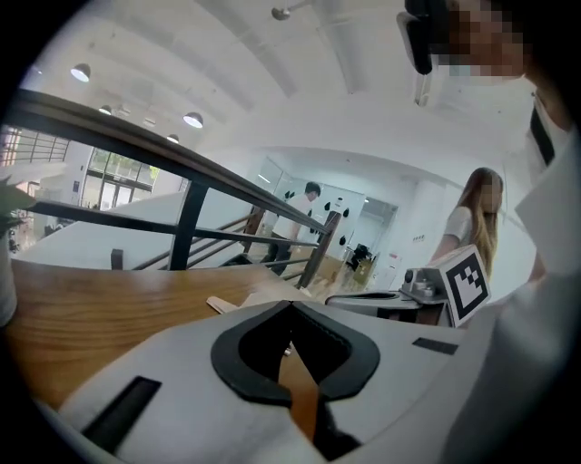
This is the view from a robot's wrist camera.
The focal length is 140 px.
Query: Which sits closer to the camera, the surface at (246, 285) or the clip at (228, 305), in this frame?
Result: the clip at (228, 305)
Query: Is the surface at (360, 278) more distant from the camera than 270 centimetres?
Result: yes
Query: Estimate depth: the surface at (250, 260). Roughly is fine. Don't use digits.
Result: two hundred forty-nine centimetres
Query: Which one is more in the foreground, the surface at (375, 195) or the surface at (329, 287)?
Result: the surface at (329, 287)
Query: camera to the surface at (375, 123) distance pls
Roughly is fine. Don't use digits.
Result: one hundred fifty-nine centimetres
